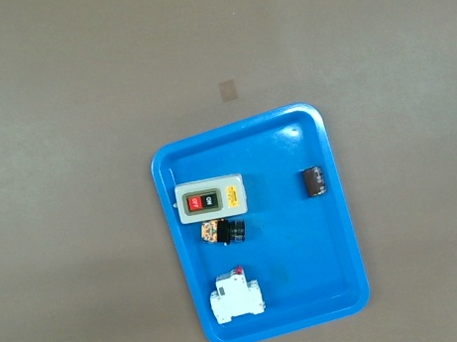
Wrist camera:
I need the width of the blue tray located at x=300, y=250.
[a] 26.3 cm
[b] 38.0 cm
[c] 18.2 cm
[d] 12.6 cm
a
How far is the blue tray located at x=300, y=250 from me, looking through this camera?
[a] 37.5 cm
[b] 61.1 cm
b
